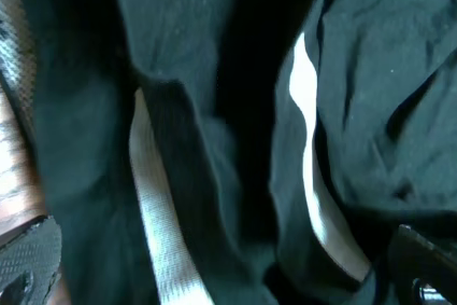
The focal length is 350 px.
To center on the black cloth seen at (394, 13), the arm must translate right.
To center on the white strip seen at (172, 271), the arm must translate left.
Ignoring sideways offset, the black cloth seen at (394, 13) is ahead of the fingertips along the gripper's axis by 0.08 m.
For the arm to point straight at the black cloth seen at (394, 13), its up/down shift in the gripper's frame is 0.04 m up.
